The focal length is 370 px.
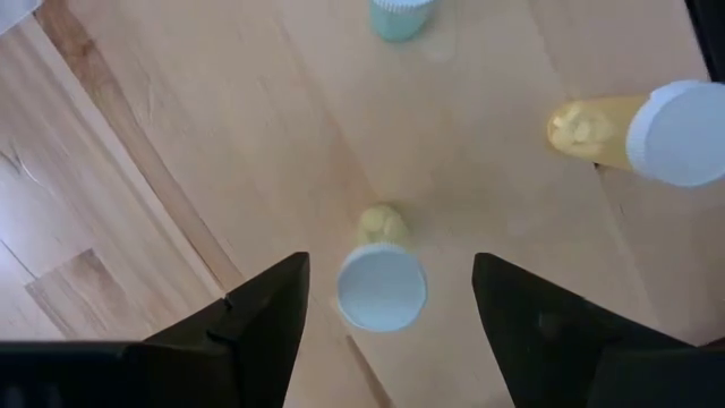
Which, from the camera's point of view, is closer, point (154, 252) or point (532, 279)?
point (532, 279)

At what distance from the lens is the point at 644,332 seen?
0.062m

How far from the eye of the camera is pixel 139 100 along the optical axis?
158mm

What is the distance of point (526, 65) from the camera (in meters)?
0.151

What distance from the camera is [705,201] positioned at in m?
0.163

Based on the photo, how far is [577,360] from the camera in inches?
2.47

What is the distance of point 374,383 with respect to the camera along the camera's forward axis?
0.192 m

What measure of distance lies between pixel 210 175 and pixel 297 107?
0.166 ft

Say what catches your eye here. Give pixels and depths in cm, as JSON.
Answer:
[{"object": "small white-capped bottle", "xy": [381, 282], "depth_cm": 10.6}]

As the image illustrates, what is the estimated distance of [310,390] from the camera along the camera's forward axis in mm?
194

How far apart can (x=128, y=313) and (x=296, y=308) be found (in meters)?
0.145

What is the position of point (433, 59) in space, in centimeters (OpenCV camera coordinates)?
(2.8, -6.1, 15.2)

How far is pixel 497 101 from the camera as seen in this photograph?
0.510ft

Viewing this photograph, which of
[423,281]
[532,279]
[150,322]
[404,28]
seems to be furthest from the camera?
[150,322]

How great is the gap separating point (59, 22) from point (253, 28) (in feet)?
0.265

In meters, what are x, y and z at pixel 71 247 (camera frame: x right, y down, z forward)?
(-0.142, 0.020, 0.176)

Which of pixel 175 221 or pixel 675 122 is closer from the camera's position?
pixel 675 122

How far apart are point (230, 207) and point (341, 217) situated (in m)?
0.051
